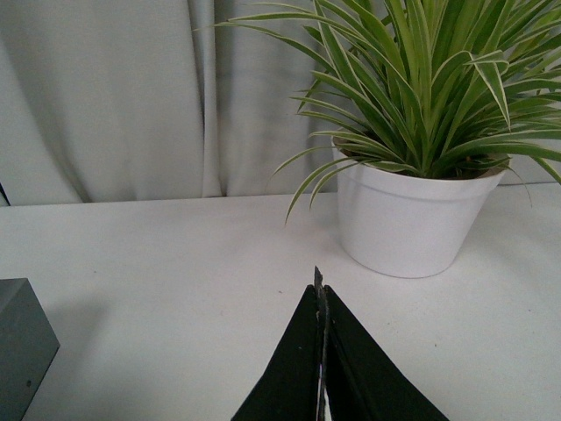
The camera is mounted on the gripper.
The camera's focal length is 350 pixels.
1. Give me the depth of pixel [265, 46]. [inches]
17.2 in.
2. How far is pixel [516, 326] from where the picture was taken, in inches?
13.4 in.
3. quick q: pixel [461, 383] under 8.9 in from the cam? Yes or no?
No.
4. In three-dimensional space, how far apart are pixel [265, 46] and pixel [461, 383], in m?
0.419 m.
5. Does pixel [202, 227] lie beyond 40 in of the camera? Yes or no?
No.
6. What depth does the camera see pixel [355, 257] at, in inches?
16.5 in.
